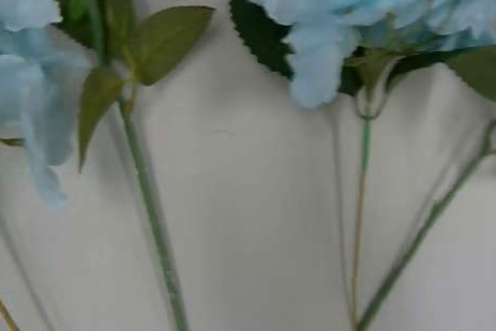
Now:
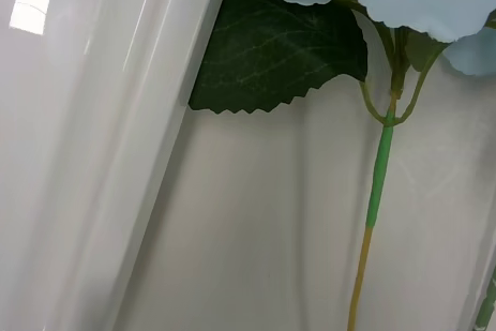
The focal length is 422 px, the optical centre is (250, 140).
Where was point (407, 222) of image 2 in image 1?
[62, 242]
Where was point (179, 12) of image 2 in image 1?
out of view
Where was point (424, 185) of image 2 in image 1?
[60, 211]
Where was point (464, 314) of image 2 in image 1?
[161, 287]
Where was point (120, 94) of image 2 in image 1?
out of view
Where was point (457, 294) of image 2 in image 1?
[145, 275]
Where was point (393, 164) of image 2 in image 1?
[21, 207]
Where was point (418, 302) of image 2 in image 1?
[112, 295]
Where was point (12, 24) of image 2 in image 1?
out of view
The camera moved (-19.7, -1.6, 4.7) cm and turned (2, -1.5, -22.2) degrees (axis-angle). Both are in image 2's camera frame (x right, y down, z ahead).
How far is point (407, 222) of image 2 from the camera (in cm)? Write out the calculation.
Same point in image 1: (62, 242)
Lens distortion: small
With the camera's turn undone = (62, 242) rotated by (-2, 1.5, 22.2) degrees = (47, 180)
Disparity in x = 47 - 407 = -360 px
Pixels from centre = 47 - 250 = -203 px
Depth = (focal length × move right - pixels from centre × move ahead) / disparity = (422 × (-19.7) - (-203) × 4.7) / (-360) = (-8313.4 - (-954.1)) / (-360) = -7359.3 / (-360) = 20.4 cm
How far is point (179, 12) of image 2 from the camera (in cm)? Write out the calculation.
Same point in image 1: out of view, so can't triangulate
Estimated depth ≈ 14.1 cm
